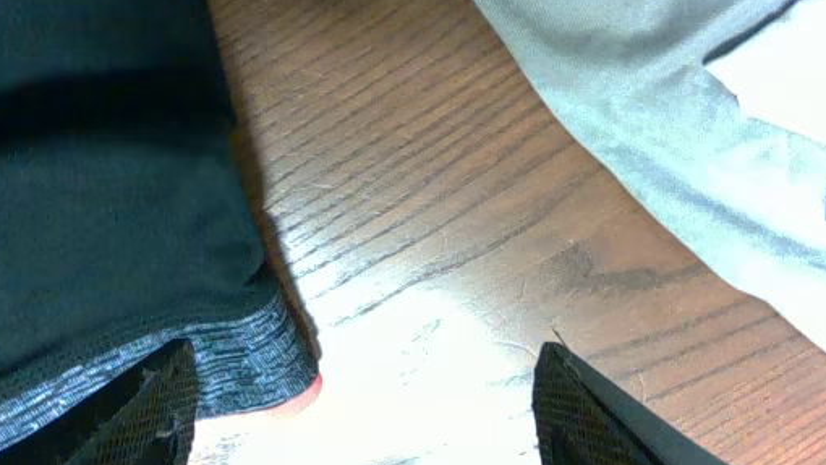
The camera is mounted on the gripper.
The arm's lateral step to align the jaws with the dark fabric at 55,238 is 97 mm left.
Moving straight along its axis, the tool tip reaches the level of the dark fabric at 55,238 after 70 mm.
